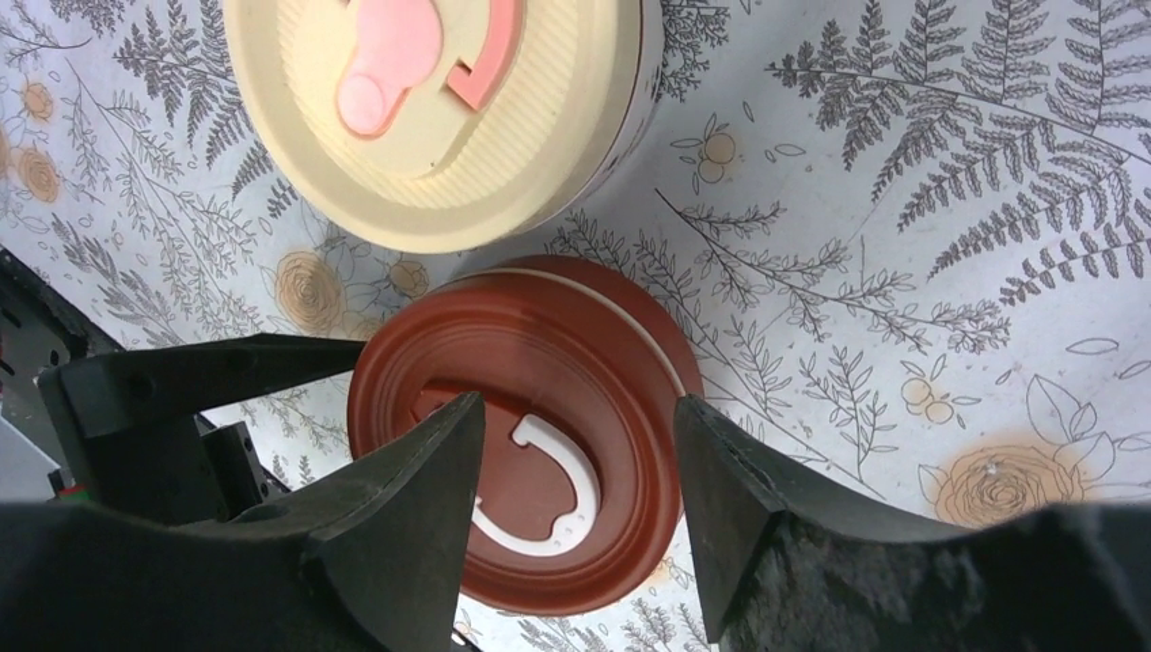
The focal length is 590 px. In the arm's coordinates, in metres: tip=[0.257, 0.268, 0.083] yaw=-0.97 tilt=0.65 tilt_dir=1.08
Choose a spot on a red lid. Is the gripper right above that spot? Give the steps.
Red lid: pixel (569, 349)
Going straight down, the gripper lands at: (597, 382)
Gap right in the image ≈ -0.008 m
Gap up in the image ≈ 0.008 m
Image right, in the arm's axes = (cos(yaw), sin(yaw)) = (cos(-0.97), sin(-0.97)) = (0.565, -0.825)
Image up, in the arm's axes = (-sin(yaw), cos(yaw)) = (0.825, 0.565)
Move = gap right × image right + gap up × image up = -0.008 × (0.565, -0.825) + 0.008 × (0.825, 0.565) = (0.002, 0.011) m
Target = tip + move = (0.257, 0.268) + (0.002, 0.011) = (0.259, 0.279) m
Length of the move = √(0.002² + 0.011²) = 0.011 m
Lined up (within 0.02 m)? 0.011 < 0.02, so yes
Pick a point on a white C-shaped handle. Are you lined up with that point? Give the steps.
White C-shaped handle: pixel (538, 433)
Going straight down, the gripper lands at: (597, 382)
Gap right in the image ≈ -0.016 m
Gap up in the image ≈ -0.017 m
Image right, in the arm's axes = (cos(yaw), sin(yaw)) = (cos(-0.97), sin(-0.97)) = (0.565, -0.825)
Image up, in the arm's axes = (-sin(yaw), cos(yaw)) = (0.825, 0.565)
Move = gap right × image right + gap up × image up = -0.016 × (0.565, -0.825) + (-0.017) × (0.825, 0.565) = (-0.023, 0.004) m
Target = tip + move = (0.257, 0.268) + (-0.023, 0.004) = (0.234, 0.272) m
Length of the move = √((-0.023)² + 0.004²) = 0.023 m
Lined up (within 0.02 m)? 0.023 ≥ 0.02, so no
